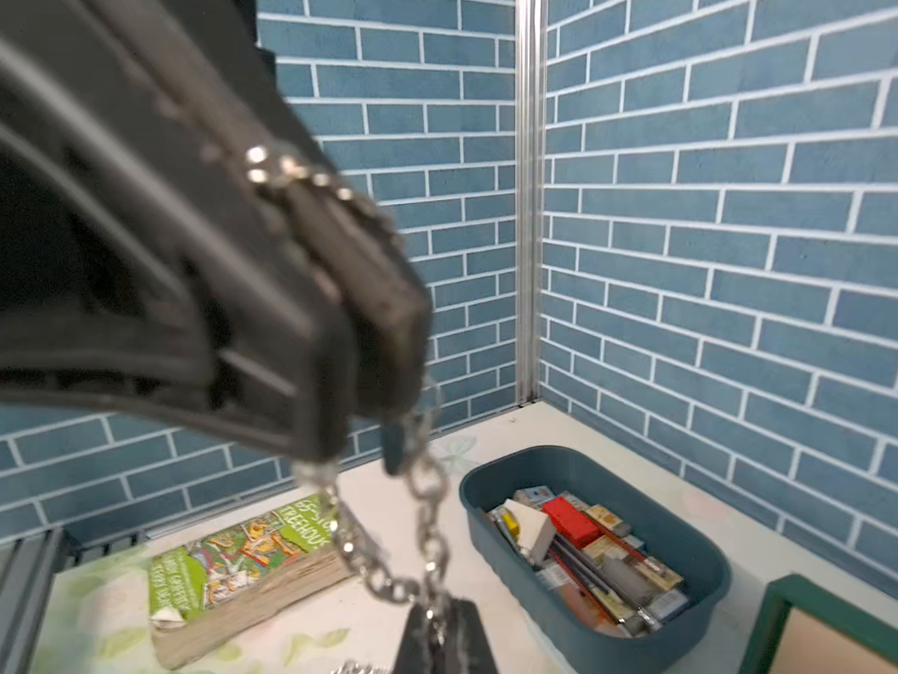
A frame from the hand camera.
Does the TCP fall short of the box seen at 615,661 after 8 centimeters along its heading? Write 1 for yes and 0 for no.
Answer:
1
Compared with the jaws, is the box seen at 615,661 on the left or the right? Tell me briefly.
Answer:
Right.
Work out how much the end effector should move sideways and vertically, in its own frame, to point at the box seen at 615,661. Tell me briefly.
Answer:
You'd move 13.8 centimeters right and 26.3 centimeters down.
